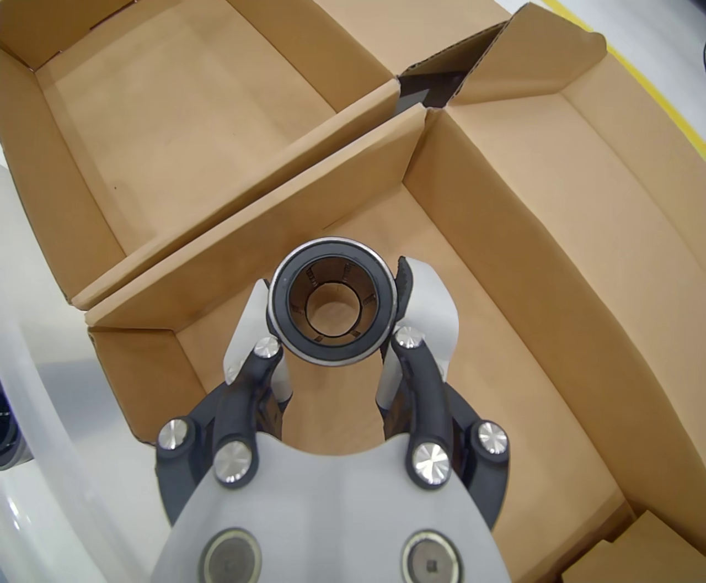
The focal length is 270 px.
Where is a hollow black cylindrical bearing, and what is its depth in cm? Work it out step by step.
Position in the image: (342, 346)
Endpoints: (269, 293), (396, 309)
Size in pixels = √((396 − 269)² + (309 − 293)²) = 128 px
Physical size ≈ 5.0 cm
Distance = focal length × physical size / size in pixels = 270 × 5.0 / 128 = 10.5 cm
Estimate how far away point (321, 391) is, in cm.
17.9
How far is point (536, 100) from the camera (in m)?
0.202
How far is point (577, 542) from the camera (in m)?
0.157
